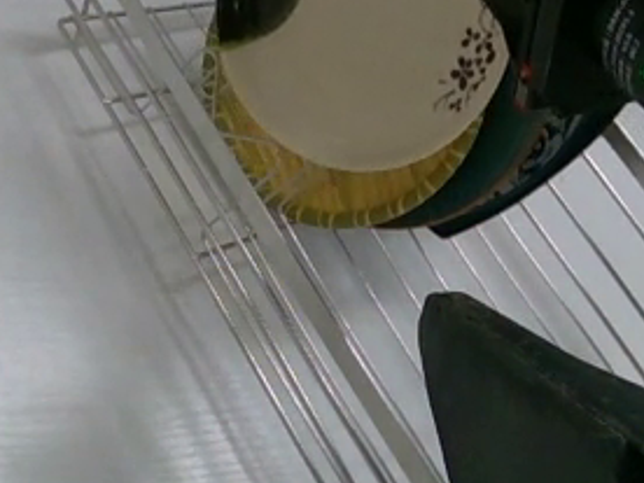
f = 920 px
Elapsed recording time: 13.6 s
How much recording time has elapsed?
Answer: The elapsed recording time is 13.6 seconds.
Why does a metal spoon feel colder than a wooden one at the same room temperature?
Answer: Metal conducts heat away from your hand faster than wood does.
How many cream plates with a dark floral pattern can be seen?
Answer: There is one cream plate with a dark floral pattern.
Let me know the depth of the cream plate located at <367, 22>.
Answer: 465 mm
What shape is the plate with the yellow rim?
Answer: Round
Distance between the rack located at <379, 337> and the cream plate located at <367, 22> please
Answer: 195 mm
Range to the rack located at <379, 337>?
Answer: 563 mm
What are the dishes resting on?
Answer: A metal wire rack
